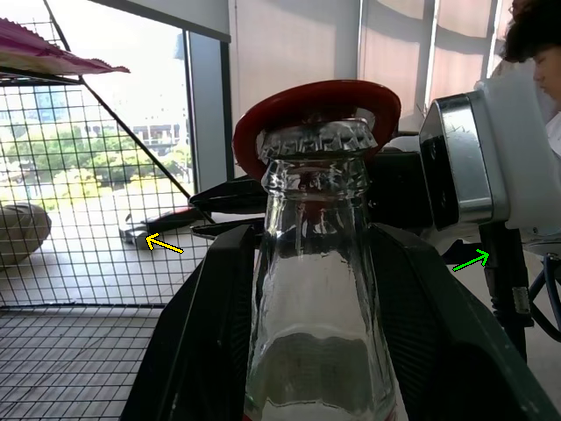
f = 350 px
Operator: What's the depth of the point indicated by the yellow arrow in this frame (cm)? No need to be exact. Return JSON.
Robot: {"answer_cm": 48}
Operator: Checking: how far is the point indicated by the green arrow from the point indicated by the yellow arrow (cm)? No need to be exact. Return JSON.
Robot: {"answer_cm": 44}
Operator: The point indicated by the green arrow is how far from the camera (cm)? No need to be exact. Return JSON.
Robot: {"answer_cm": 13}
